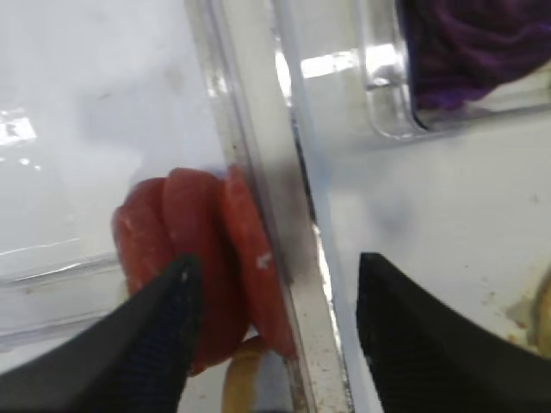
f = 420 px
From the camera's point of view, which is nearer: the surface at (126, 329) or the surface at (377, 33)? -> the surface at (126, 329)
Please report the distance between the lens and the surface at (166, 385). -> 90 millimeters
Quick check: how far is the surface at (184, 232) from the surface at (61, 219)? -> 90 millimeters
How far off is the surface at (377, 33) from the surface at (110, 40)? -> 123 millimeters
How much distance separates the camera from the surface at (110, 40)? -> 198 millimeters
Is the surface at (470, 348) or is the surface at (184, 232) the farther one from the camera? -> the surface at (184, 232)
what is distance of the surface at (61, 219) to the camera -> 211 millimeters
Find the real distance, not the image one, between the surface at (126, 329) and the surface at (470, 348). -> 60 millimeters
